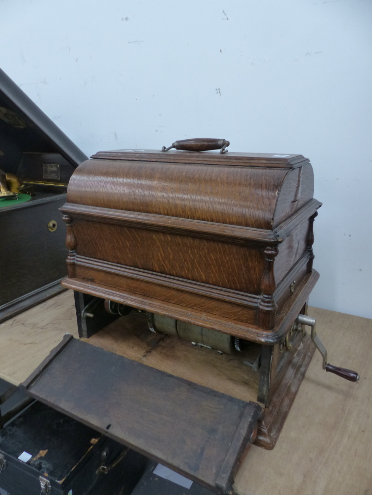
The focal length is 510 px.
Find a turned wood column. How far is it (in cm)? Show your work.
Location: (268, 291)
Edges: (266, 329), (270, 247)
Apparent span = √((270 − 266)² + (329 − 247)²) = 82 px
Physical span ≈ 13.8 cm
Distance = focal length × physical span ÷ apparent span = 510 × 13.8 ÷ 82 = 85.8 cm
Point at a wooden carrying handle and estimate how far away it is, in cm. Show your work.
Location: (199, 145)
Edges: (162, 146), (229, 144)
Apparent span = √((229 − 162)² + (146 − 144)²) = 67 px
Physical span ≈ 12.9 cm
Distance = focal length × physical span ÷ apparent span = 510 × 12.9 ÷ 67 = 98.2 cm
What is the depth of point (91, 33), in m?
1.417
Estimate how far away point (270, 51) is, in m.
1.185
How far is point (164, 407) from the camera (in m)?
0.906
